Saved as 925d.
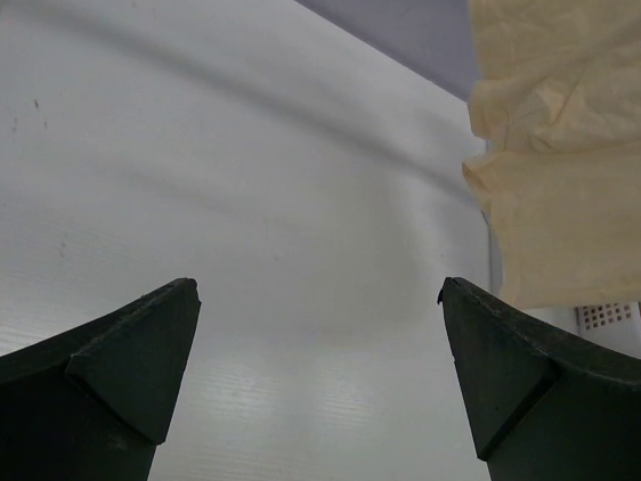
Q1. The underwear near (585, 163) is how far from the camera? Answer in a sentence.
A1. That's 0.372m.

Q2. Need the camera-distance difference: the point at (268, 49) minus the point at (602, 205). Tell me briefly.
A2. by 0.165m

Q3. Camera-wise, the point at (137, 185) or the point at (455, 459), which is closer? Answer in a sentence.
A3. The point at (137, 185) sits closer.

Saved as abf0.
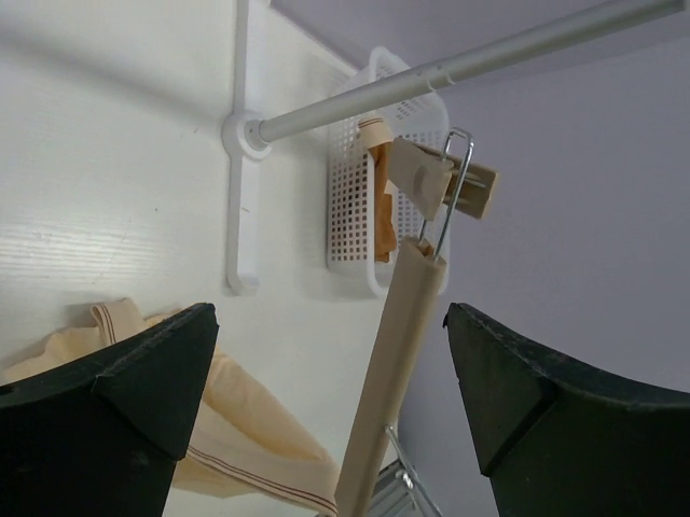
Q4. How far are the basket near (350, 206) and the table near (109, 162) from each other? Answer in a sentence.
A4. That's roughly 0.300m.

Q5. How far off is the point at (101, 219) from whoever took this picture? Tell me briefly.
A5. 0.372m.

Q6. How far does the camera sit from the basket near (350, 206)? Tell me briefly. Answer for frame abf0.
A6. Estimated at 0.582m.

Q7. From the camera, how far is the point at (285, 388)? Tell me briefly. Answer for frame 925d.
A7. Depth: 0.401m.

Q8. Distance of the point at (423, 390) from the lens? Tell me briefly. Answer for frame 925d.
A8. 0.474m or so.

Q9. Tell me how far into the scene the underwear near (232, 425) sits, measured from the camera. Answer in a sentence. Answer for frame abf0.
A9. It's about 0.344m away.

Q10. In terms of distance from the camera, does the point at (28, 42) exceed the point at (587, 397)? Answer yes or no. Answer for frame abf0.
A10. yes

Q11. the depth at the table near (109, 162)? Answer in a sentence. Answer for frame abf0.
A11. I'd say 0.378m.

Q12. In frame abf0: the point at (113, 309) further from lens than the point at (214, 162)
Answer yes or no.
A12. no

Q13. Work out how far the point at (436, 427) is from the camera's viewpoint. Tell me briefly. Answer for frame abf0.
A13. Somewhere near 0.815m.

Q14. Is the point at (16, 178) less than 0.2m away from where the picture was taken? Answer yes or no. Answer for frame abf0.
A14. no

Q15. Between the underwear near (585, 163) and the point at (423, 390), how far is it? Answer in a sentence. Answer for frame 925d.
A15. I get 0.275m.

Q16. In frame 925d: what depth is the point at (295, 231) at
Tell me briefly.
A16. About 0.462m from the camera.

